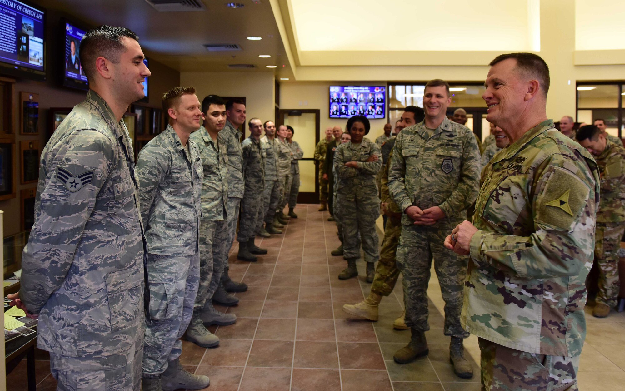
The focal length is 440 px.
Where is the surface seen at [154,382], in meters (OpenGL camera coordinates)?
(-0.83, -0.98, -2.31)

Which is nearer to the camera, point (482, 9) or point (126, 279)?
point (126, 279)

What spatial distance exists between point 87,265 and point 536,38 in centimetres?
1092

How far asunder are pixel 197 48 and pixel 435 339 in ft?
17.7

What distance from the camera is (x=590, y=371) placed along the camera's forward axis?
9.35 feet

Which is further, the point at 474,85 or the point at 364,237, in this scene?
the point at 474,85

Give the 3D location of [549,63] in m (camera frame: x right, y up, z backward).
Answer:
(5.01, 2.79, -9.31)

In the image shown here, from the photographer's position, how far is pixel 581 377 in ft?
9.08

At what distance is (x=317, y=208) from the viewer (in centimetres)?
1064

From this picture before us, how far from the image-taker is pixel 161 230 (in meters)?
2.38

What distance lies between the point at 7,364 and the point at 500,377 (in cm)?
214

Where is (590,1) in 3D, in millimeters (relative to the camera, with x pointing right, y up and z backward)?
(6150, 4309, -9773)

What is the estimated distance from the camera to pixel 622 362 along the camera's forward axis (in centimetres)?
298

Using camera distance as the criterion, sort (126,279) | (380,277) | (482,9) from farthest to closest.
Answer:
(482,9) > (380,277) > (126,279)

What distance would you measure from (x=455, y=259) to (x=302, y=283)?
2.29 metres

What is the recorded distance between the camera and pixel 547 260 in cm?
130

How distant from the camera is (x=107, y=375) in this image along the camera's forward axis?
4.94ft

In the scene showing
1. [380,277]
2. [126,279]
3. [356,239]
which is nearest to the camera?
[126,279]

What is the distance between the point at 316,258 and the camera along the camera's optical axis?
19.0ft

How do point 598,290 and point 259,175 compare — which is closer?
point 598,290

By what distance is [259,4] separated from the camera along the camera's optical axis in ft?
14.7

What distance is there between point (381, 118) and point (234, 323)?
802 cm

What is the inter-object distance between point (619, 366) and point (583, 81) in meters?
8.51
